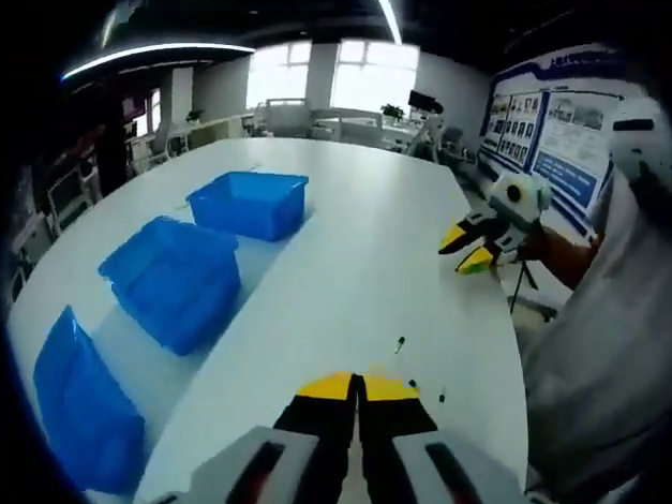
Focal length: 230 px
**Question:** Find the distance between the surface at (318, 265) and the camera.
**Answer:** Approximately 26.3 cm.

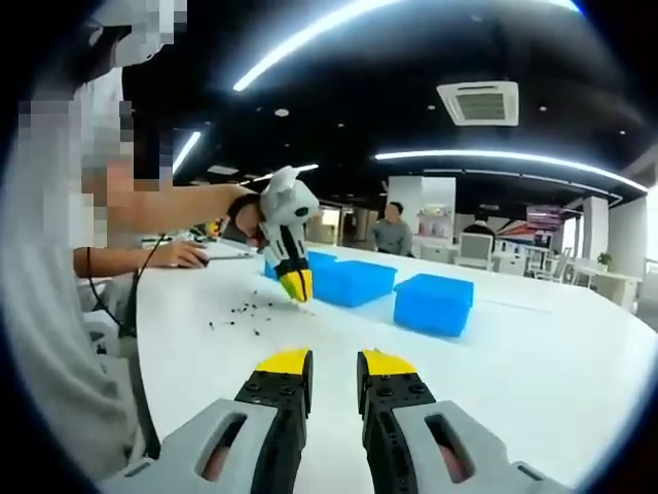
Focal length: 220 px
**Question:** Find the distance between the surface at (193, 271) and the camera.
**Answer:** Approximately 46.8 cm.

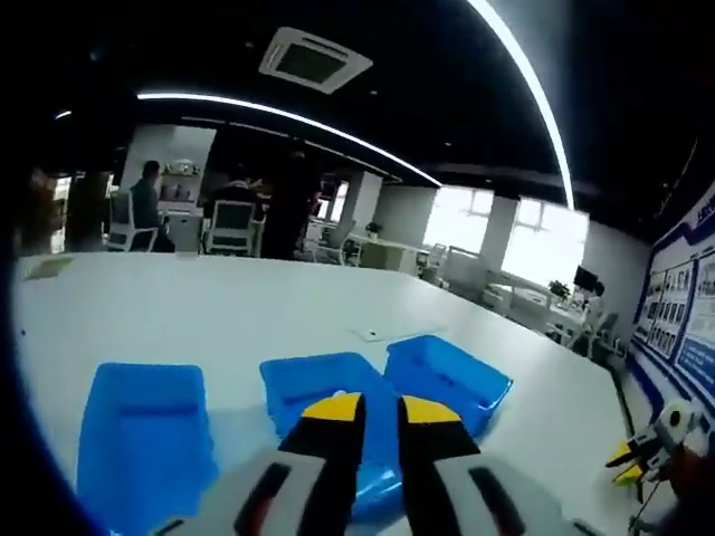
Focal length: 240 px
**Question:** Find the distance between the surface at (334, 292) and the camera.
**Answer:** Approximately 66.3 cm.

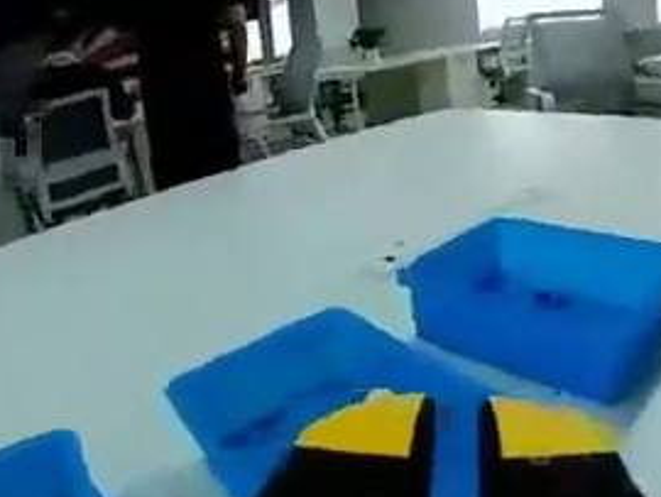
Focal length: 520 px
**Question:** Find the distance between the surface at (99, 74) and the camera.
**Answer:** Approximately 224.1 cm.

